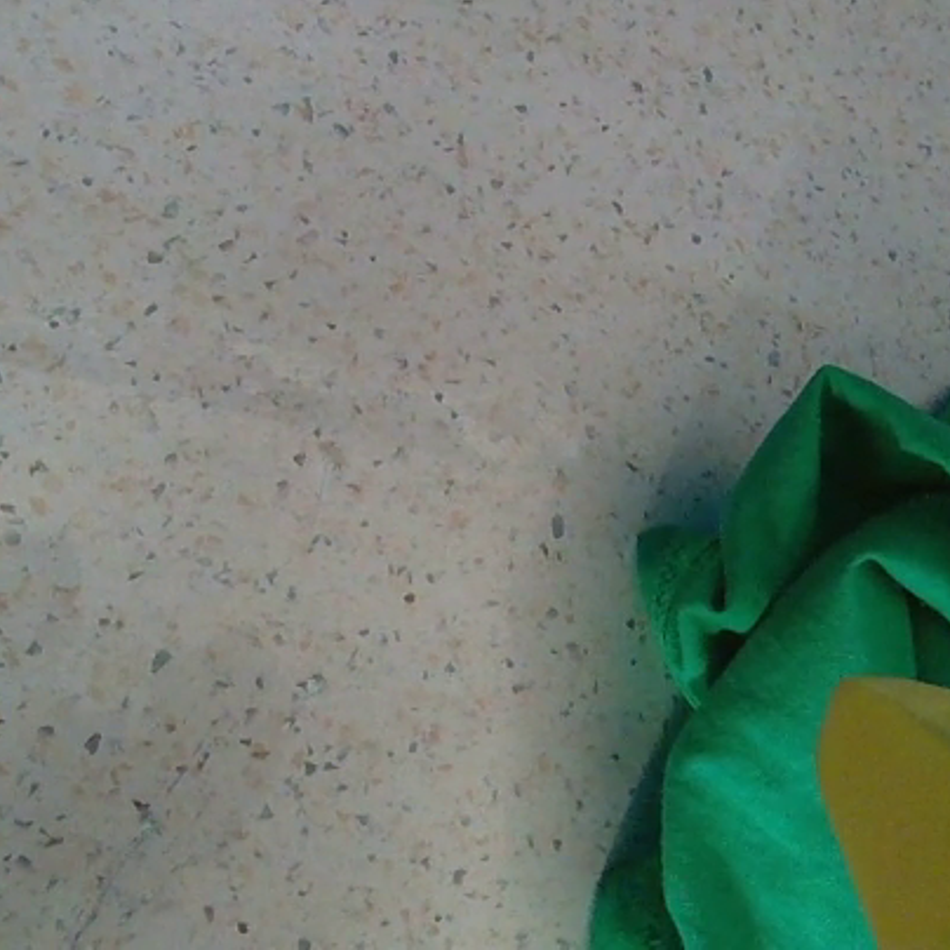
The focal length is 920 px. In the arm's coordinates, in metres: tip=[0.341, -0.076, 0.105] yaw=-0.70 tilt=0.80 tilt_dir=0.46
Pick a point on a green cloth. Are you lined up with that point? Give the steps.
Green cloth: pixel (897, 539)
Spot straight below the gripper: (181, 670)
Gap right in the image ≈ 0.120 m
Gap up in the image ≈ 0.025 m
Image right, in the arm's axes = (cos(yaw), sin(yaw)) = (cos(-0.70), sin(-0.70)) = (0.765, -0.644)
Image up, in the arm's axes = (-sin(yaw), cos(yaw)) = (0.644, 0.765)
Move = gap right · image right + gap up · image up = 0.120 · (0.765, -0.644) + 0.025 · (0.644, 0.765) = (0.108, -0.058) m
Goal = tip + move = (0.341, -0.076) + (0.108, -0.058) = (0.449, -0.134) m
Length of the move = √(0.108² + (-0.058)²) = 0.123 m
Lined up (within 0.02 m)? 0.123 ≥ 0.02, so no
